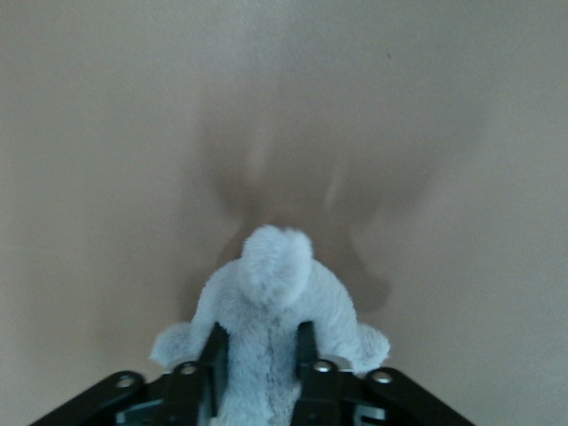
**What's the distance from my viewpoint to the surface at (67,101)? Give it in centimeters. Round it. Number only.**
17

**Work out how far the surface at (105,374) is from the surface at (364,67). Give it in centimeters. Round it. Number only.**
24

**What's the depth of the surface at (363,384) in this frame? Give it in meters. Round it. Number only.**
0.11

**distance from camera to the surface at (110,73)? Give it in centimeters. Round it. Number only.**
17

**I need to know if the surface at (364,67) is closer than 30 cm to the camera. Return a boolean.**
True

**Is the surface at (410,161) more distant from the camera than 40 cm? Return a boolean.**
False

